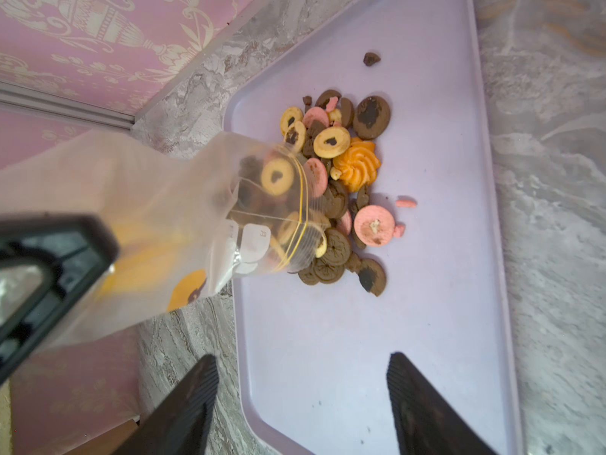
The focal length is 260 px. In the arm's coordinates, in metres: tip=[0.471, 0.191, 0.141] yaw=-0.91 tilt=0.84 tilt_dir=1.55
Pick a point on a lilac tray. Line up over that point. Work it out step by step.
Lilac tray: at (407, 335)
Spot straight below the gripper: (411, 301)
Gap right in the picture ≈ -0.003 m
Gap up in the picture ≈ -0.025 m
Picture right, in the arm's axes = (cos(yaw), sin(yaw)) = (cos(-0.91), sin(-0.91)) = (0.614, -0.790)
Picture up, in the arm's axes = (-sin(yaw), cos(yaw)) = (0.790, 0.614)
Move = gap right × picture right + gap up × picture up = -0.003 × (0.614, -0.790) + (-0.025) × (0.790, 0.614) = (-0.022, -0.013) m
Target = tip + move = (0.471, 0.191) + (-0.022, -0.013) = (0.449, 0.178) m
Distance to move = √((-0.022)² + (-0.013)²) = 0.026 m
Lined up already (within 0.02 m)? 0.026 ≥ 0.02, so no
